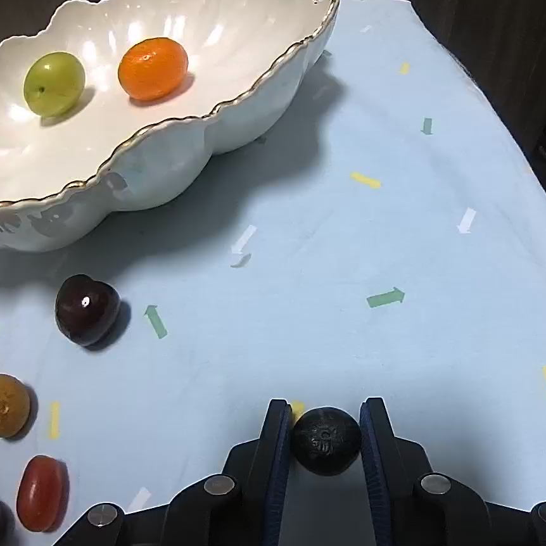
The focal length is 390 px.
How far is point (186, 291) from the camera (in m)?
0.151
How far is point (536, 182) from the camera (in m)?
0.170
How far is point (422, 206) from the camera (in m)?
0.166
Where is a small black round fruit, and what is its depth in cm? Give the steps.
Position in the image: (324, 437)
Edges: (299, 418), (352, 461)
Size in pixels = sqrt((352 - 299)^2 + (461 - 418)^2) = 68 px
Actual size ≈ 2.2 cm
Distance = focal length * actual size / size in pixels = 390 * 2.2 / 68 = 12.6 cm
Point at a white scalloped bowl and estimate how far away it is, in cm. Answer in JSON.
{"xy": [0, 174], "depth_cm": 18.3}
